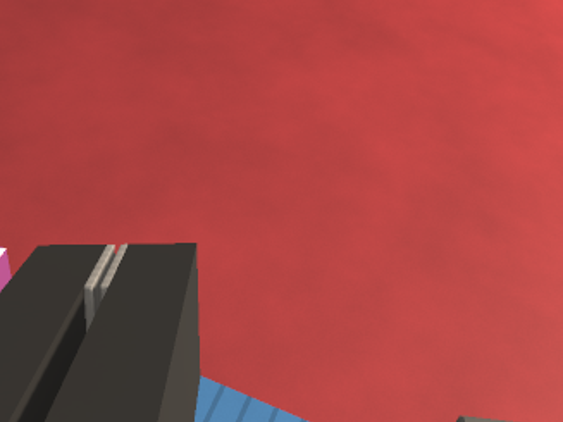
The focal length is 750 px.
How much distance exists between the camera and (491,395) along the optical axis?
0.279 metres

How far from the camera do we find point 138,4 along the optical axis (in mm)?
418

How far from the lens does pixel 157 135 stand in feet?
1.141

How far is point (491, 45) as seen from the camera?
43.5 cm

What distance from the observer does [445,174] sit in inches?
13.96

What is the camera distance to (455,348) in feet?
0.953

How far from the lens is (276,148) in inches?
13.85

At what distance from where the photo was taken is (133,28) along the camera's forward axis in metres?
0.402
